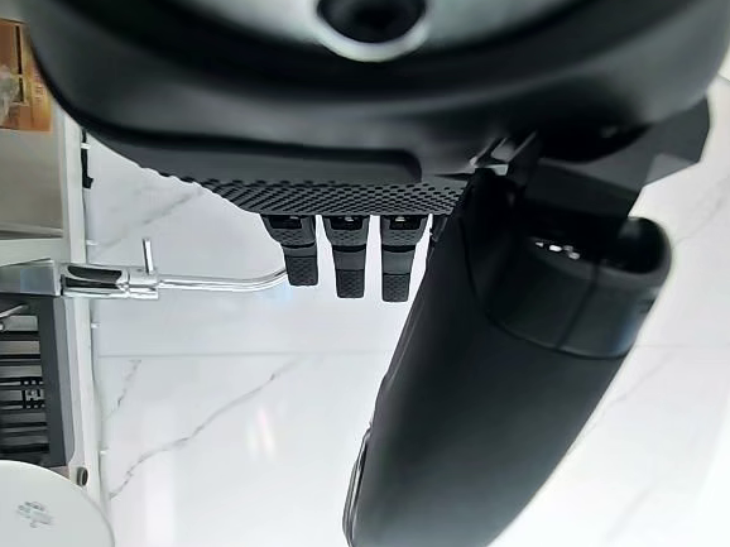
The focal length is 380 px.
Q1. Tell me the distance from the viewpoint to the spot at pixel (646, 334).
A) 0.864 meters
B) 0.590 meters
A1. A)

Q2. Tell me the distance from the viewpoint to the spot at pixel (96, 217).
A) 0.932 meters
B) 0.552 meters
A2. B)

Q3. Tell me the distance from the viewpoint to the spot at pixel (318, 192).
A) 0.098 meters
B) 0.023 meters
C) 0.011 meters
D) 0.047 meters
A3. A)

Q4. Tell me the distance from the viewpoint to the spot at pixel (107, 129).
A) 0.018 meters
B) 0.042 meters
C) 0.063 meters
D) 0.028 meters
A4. C)

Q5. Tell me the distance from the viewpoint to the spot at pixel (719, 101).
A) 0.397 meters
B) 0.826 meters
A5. B)

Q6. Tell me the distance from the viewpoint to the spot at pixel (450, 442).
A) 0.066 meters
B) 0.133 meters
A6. A)

